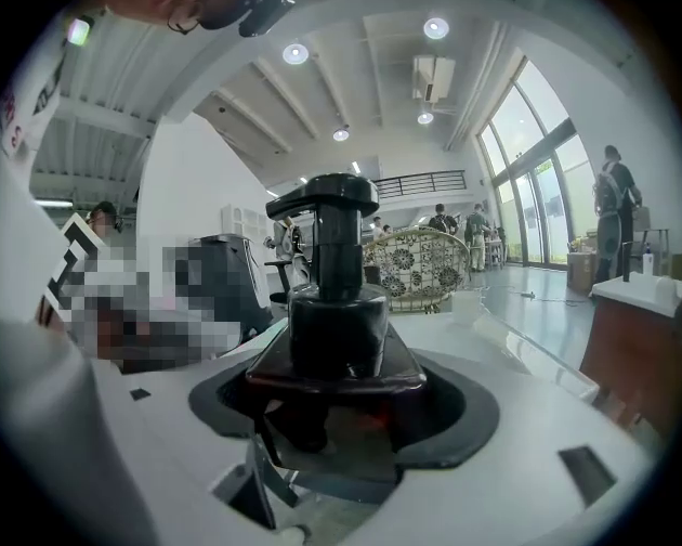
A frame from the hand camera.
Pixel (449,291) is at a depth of 0.6 metres.
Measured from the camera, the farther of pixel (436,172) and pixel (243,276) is pixel (436,172).
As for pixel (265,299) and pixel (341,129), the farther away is pixel (341,129).
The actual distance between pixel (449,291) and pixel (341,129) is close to 6.0 metres.
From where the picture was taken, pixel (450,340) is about 0.3 metres away.
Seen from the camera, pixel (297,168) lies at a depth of 5.3 metres.
